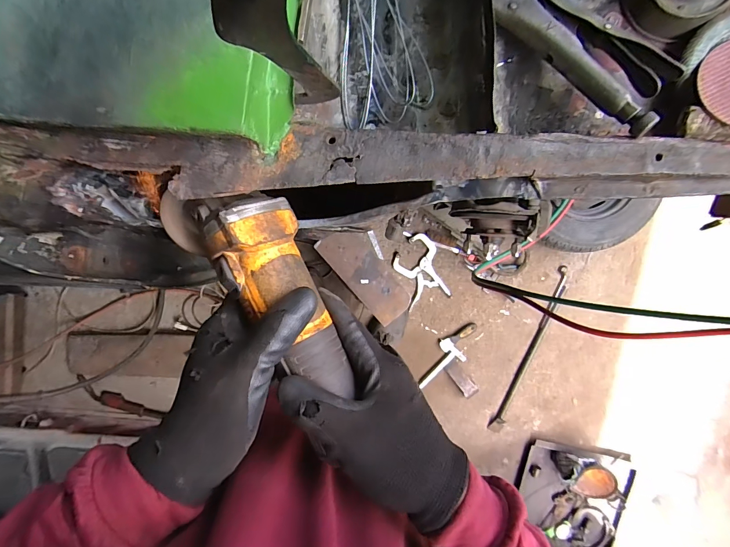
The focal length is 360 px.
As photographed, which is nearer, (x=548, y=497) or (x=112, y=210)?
(x=112, y=210)

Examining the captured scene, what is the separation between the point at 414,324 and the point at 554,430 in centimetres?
76.4

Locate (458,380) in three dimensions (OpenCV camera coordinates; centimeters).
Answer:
(36.1, 41.3, 137.5)

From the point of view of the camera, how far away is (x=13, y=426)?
1207 mm

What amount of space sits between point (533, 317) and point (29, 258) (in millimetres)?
1423

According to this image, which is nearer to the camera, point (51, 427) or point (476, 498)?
point (476, 498)

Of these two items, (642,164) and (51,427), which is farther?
(51,427)

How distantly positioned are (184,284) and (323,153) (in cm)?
28.3

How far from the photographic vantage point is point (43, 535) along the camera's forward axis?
0.674 feet

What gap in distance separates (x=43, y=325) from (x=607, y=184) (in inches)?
66.92

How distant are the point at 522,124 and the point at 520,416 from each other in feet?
4.668

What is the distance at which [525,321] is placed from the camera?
136.5 cm

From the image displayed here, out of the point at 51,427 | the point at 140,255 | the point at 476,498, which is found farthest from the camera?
the point at 51,427

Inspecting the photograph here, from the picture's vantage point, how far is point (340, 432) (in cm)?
24.2

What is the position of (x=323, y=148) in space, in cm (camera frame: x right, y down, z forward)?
(-3.0, -9.2, 26.0)

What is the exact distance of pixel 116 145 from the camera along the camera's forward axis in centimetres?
24.6

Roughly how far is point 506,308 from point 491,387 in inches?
12.87

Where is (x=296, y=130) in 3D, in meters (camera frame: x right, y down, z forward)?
(-0.049, -0.104, 0.257)

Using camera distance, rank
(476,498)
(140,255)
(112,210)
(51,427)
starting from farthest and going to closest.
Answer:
(51,427) → (140,255) → (112,210) → (476,498)

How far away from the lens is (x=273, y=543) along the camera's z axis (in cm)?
22.9

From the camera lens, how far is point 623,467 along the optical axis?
1486 millimetres

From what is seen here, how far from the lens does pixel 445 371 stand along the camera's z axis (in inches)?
54.35

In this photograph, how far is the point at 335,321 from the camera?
0.959 ft
